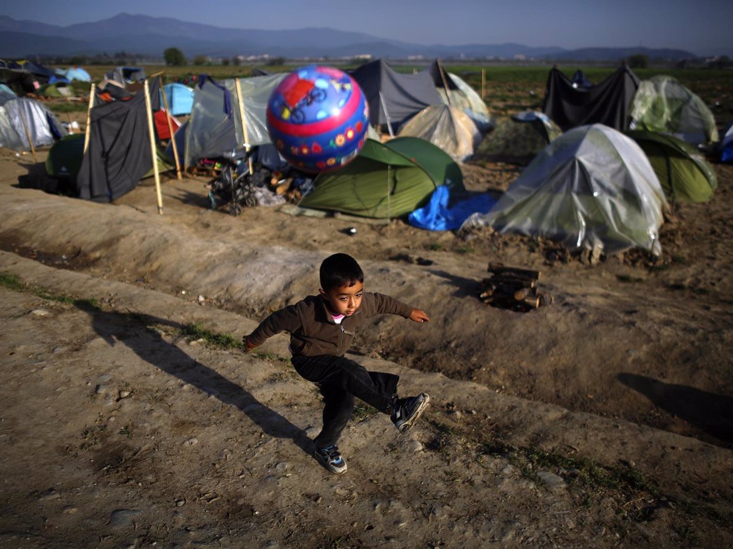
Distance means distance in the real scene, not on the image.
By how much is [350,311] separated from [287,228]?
7.47 meters

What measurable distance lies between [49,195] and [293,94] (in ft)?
32.3

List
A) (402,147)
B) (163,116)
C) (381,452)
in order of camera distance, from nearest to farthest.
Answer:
(381,452)
(402,147)
(163,116)

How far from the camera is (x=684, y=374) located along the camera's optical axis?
5.60m

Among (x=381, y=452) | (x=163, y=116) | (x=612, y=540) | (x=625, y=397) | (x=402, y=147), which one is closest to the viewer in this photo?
(x=612, y=540)

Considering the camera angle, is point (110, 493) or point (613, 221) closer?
point (110, 493)

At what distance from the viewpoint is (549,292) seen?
23.2 ft

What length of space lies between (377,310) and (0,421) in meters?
3.07

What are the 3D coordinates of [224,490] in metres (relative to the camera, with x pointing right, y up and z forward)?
(-0.97, -1.47, 3.39)

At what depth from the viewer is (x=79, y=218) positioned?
31.9ft

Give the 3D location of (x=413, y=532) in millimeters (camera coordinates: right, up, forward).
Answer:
(291, -1609, 3119)

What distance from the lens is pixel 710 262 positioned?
28.4 feet

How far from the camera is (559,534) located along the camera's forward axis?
3.16 metres

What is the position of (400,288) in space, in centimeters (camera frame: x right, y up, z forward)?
(49, -20, 732)

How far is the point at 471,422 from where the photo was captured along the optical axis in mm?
4732

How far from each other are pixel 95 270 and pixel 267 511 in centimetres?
652

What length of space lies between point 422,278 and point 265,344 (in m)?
2.66

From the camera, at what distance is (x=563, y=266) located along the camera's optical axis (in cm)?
872

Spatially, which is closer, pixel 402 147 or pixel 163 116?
pixel 402 147

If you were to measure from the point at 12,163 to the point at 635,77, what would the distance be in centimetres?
2232

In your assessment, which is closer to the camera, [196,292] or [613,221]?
[196,292]

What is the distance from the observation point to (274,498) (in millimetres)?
3346

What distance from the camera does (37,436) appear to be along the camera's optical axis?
3.73m
